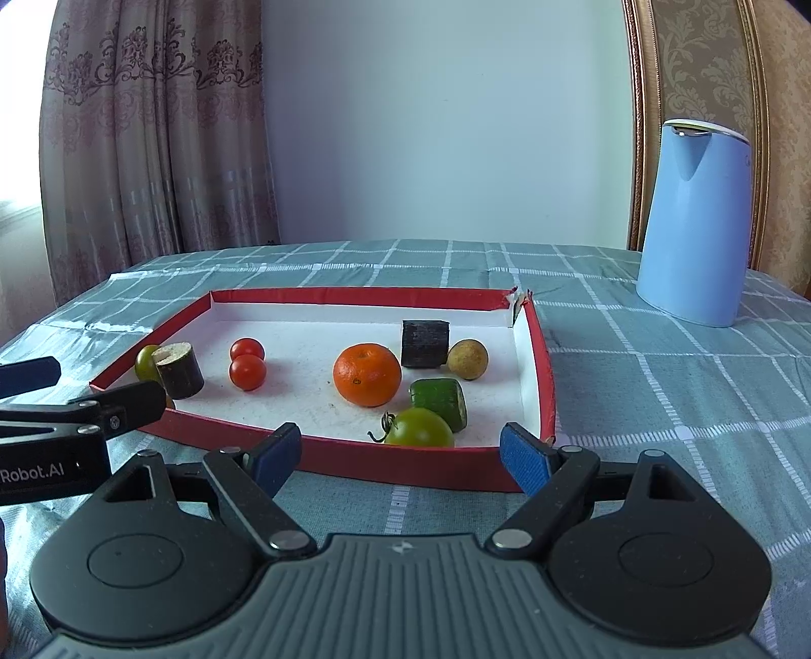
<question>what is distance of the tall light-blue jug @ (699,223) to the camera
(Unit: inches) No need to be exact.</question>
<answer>12 inches.</answer>
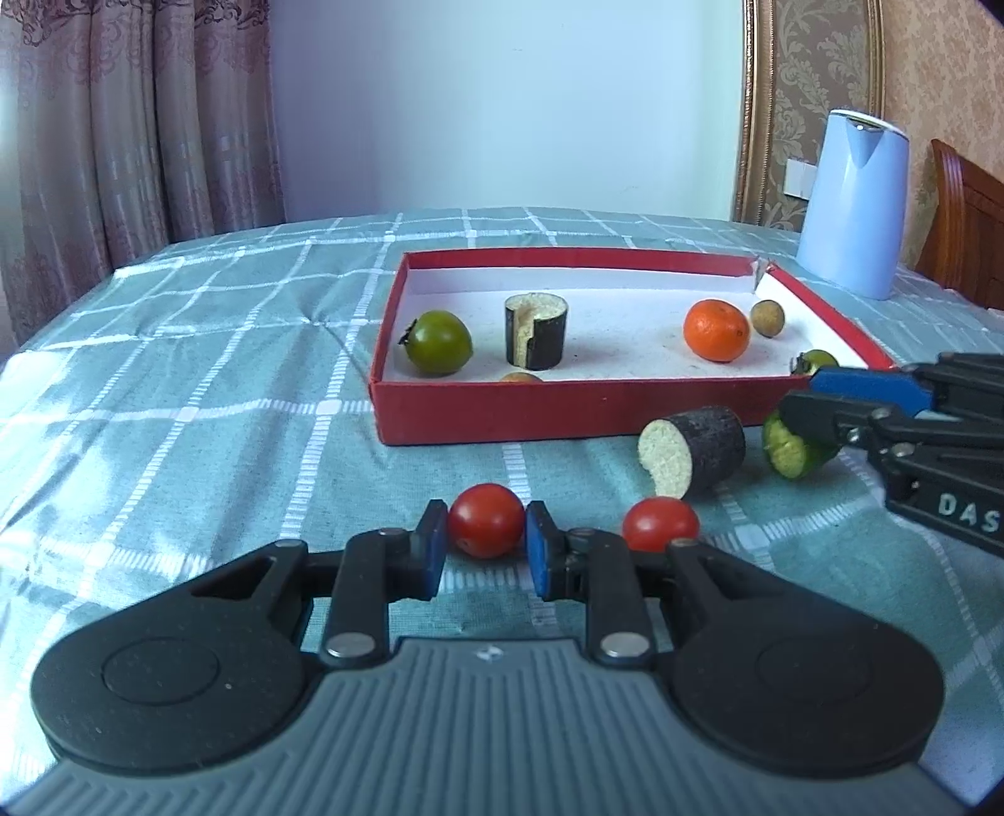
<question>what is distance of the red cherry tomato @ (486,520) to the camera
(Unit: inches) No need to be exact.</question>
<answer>6 inches.</answer>
